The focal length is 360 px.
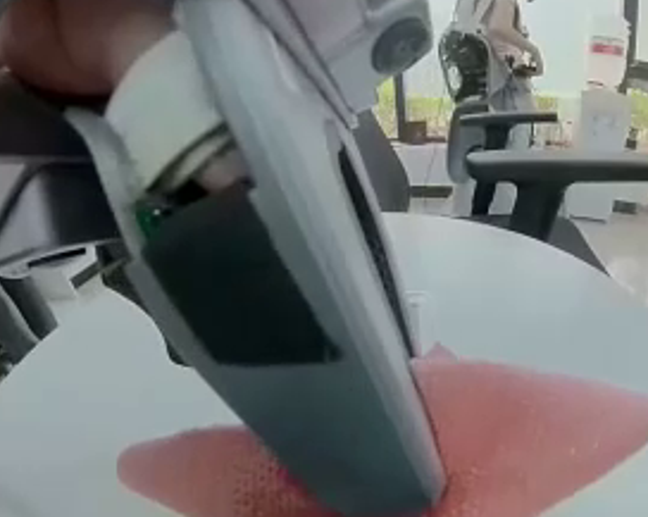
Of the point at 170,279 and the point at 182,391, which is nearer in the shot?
the point at 170,279

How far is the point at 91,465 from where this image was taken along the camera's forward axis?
0.518ft

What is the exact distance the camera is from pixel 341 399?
0.06m

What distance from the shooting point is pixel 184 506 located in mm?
78

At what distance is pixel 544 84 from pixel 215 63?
10.617 ft

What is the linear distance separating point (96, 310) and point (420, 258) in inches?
12.06

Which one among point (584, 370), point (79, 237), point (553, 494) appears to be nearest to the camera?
point (553, 494)

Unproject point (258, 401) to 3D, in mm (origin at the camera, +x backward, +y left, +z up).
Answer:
(-66, 13, -27)

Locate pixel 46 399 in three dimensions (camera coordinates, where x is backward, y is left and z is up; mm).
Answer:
(-222, 208, -87)

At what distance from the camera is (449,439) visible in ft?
0.24

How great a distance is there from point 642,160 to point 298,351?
19.36 inches

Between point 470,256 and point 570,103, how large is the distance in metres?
3.03

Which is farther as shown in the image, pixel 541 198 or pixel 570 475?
pixel 541 198

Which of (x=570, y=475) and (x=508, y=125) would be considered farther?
(x=508, y=125)

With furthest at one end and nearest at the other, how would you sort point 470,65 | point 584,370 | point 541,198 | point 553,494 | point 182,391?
point 470,65 > point 541,198 > point 182,391 > point 584,370 > point 553,494

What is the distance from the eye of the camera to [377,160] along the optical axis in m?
0.80

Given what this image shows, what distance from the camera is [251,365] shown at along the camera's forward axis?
6.3 centimetres

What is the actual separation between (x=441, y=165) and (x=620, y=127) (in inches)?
51.41

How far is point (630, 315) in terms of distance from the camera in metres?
0.18

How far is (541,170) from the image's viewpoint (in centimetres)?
38.3

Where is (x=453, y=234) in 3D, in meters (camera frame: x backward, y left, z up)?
(-0.325, -0.118, 0.026)

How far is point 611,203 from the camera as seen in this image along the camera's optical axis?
206.5 centimetres

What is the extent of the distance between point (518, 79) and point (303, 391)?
210.2 cm
